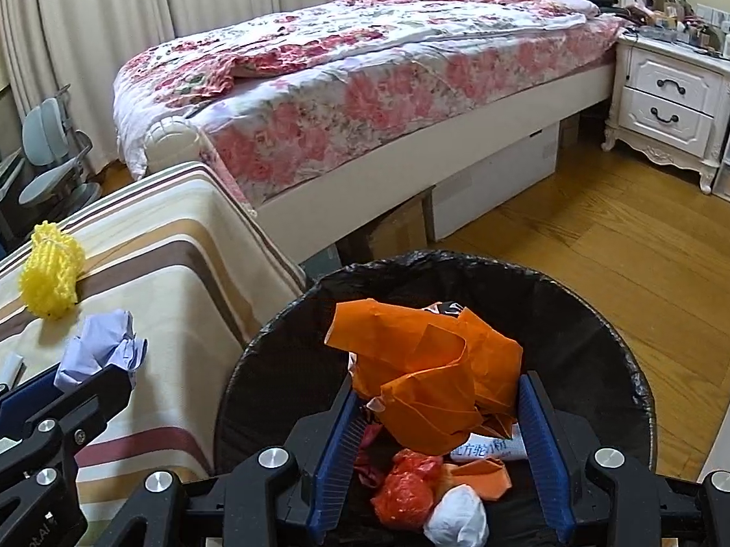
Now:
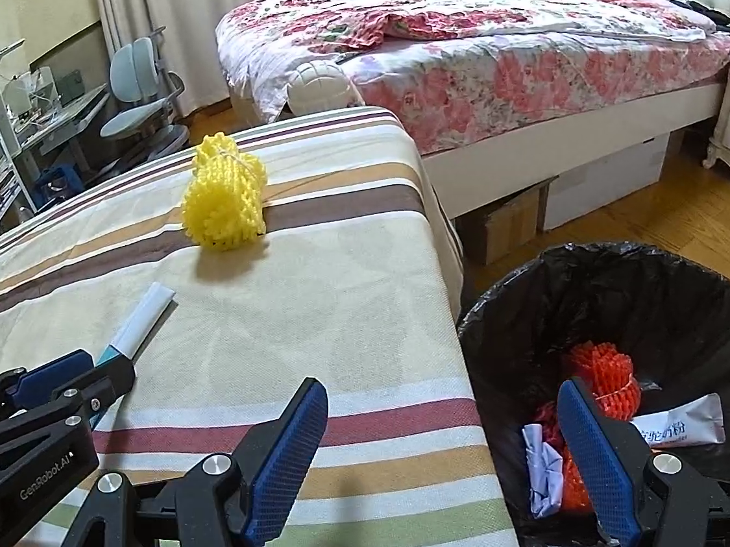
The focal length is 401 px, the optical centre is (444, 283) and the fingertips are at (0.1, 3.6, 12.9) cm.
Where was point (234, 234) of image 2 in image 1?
[55, 307]
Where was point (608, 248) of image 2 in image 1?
[397, 261]
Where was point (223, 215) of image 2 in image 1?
[44, 292]
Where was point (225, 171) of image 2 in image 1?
[43, 256]
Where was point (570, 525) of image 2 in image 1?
[406, 538]
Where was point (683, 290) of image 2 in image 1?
[488, 290]
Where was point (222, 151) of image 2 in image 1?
[44, 238]
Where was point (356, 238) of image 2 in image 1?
[133, 297]
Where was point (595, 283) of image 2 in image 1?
[392, 299]
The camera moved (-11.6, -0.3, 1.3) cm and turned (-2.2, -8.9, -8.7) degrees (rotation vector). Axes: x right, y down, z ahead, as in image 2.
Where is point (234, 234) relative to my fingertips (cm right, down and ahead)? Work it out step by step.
In image 1: (55, 307)
Lens distortion: too large to triangulate
Depth by eye ≈ 19.9 cm
Right of the camera ≈ -11.6 cm
Down from the camera ≈ -2.7 cm
Offset = (right, down, depth) - fingertips = (-11.6, -2.7, 19.9) - (0.1, 3.6, 12.9) = (-11.7, -6.3, 7.0) cm
Between the fingers? no
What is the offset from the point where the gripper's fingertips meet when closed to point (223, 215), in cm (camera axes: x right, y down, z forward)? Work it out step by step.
In image 1: (44, 292)
Lens distortion: too large to triangulate
Depth by eye ≈ 19.0 cm
Right of the camera ≈ -11.9 cm
Down from the camera ≈ -3.7 cm
Offset = (right, down, depth) - fingertips = (-11.9, -3.7, 19.0) - (0.1, 3.6, 12.9) = (-12.0, -7.3, 6.1) cm
Between the fingers? no
